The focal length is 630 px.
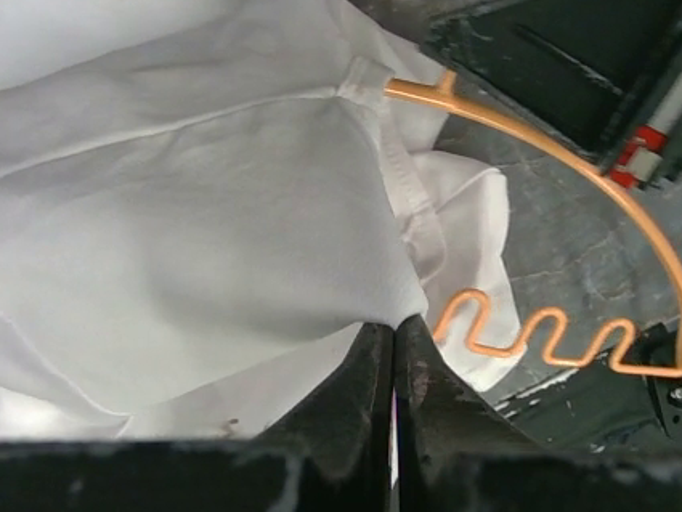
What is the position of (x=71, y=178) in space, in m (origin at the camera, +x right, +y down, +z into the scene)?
(-0.102, -0.029, 0.247)

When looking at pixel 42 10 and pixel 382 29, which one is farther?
pixel 382 29

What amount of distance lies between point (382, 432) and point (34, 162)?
217 mm

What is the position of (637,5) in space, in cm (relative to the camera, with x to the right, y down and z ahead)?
(9.2, -7.8, 18.5)

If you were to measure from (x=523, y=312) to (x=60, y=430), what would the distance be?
0.264 m

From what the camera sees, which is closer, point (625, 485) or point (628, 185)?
point (625, 485)

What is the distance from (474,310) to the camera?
34.2 cm

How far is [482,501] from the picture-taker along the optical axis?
3.2 cm

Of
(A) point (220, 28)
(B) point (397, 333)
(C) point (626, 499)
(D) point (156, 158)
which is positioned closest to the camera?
(C) point (626, 499)

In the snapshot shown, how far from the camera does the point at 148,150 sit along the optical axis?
254 millimetres

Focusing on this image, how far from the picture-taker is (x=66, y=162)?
0.251 metres

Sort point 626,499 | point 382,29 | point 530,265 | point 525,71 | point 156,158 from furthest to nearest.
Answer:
point 530,265 → point 382,29 → point 156,158 → point 525,71 → point 626,499

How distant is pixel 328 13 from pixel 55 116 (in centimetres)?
12.7

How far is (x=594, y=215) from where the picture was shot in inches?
15.80

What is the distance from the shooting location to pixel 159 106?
0.262 meters

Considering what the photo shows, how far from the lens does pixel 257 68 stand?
27.5 cm

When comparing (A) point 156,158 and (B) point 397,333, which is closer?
(B) point 397,333

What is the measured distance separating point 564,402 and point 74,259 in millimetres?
310

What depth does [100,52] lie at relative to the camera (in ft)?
0.977

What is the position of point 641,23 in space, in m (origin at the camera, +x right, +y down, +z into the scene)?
(0.094, -0.073, 0.186)

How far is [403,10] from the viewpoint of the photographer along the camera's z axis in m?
0.357

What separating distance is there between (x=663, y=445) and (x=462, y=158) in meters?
0.260

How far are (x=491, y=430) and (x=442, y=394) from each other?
0.048 feet
